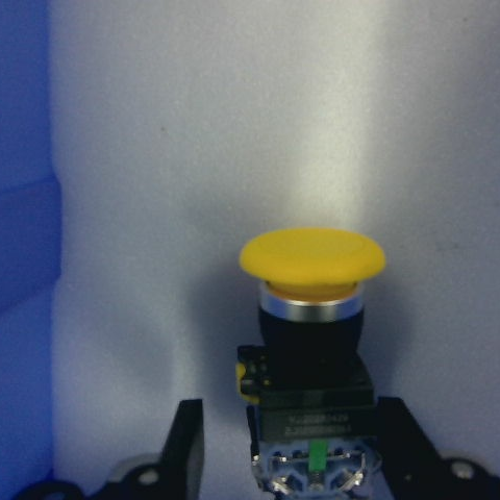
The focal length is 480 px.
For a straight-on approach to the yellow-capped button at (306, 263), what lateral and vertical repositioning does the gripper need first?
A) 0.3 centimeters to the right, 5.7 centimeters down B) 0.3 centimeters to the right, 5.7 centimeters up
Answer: B) 0.3 centimeters to the right, 5.7 centimeters up
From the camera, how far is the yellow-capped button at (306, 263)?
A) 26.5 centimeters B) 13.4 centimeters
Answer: B) 13.4 centimeters
